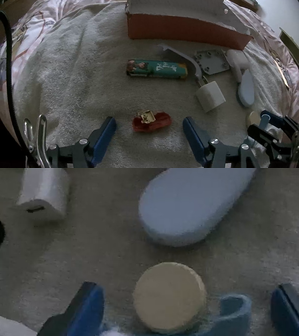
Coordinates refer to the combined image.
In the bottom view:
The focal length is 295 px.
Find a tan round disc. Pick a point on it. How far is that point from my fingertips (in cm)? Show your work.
Where the fingertips would meet: at (187, 291), depth ≈ 12.9 cm
Tan round disc: at (169, 303), depth ≈ 12.0 cm
Forward = object depth - fingertip depth = 12.0 - 12.9 = -0.9 cm
Right of the fingertips ≈ -0.8 cm
Down from the fingertips ≈ 0.3 cm
Straight-line distance = √(forward² + right² + down²) = √((-0.9)² + (-0.8)² + 0.3²) = 1.2 cm
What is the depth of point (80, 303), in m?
0.10
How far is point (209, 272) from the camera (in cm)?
13.3
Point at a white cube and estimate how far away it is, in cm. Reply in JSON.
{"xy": [43, 189], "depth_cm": 15.0}
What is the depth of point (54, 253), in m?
0.15
